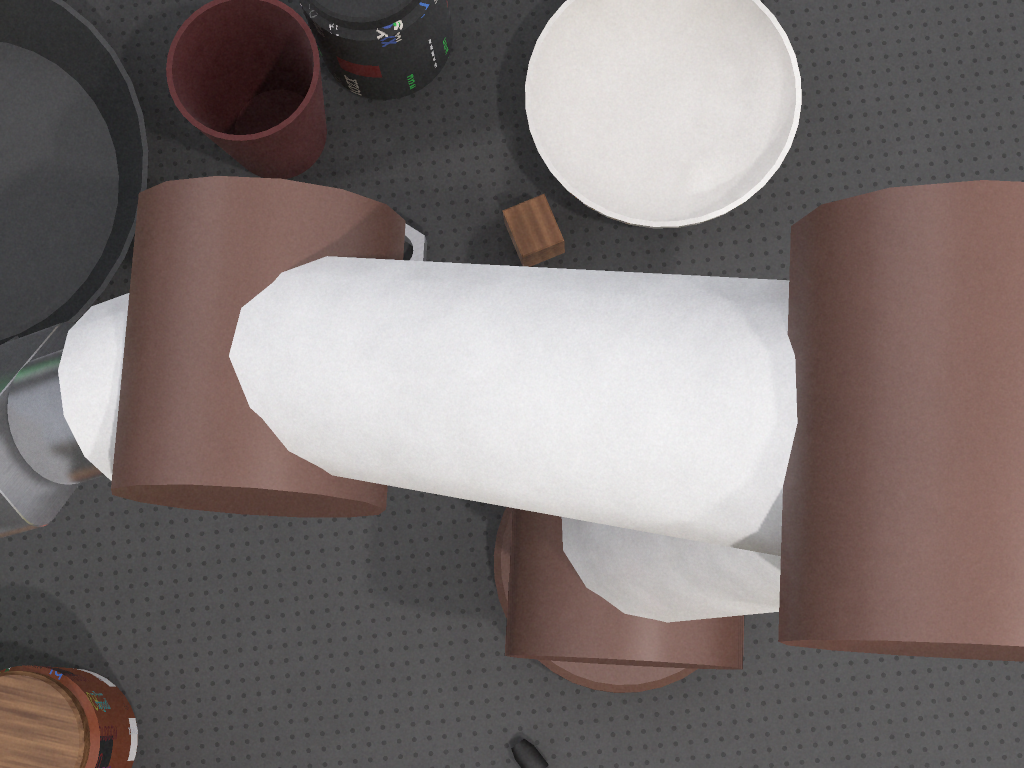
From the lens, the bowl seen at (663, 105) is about 1.045 m away.
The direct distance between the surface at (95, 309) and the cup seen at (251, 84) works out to 0.345 m.
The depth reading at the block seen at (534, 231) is 1.010 m.
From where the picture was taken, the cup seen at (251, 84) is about 1.043 m away.
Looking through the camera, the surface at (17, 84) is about 1.064 m away.
